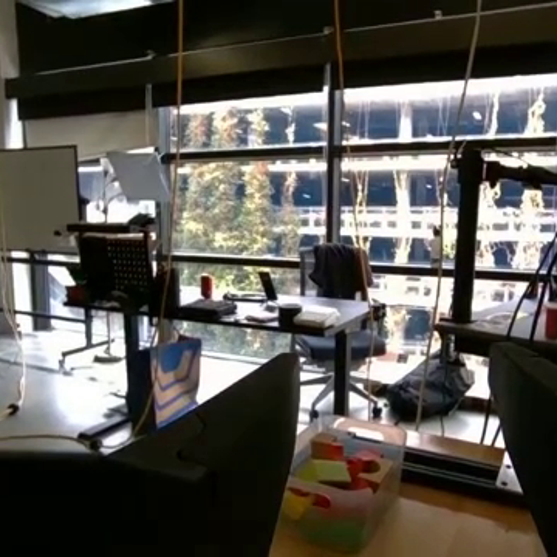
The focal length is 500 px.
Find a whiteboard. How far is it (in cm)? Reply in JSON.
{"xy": [27, 175], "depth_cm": 357.3}
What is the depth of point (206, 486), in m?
0.05
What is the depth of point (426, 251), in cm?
336.9
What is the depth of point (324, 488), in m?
0.59
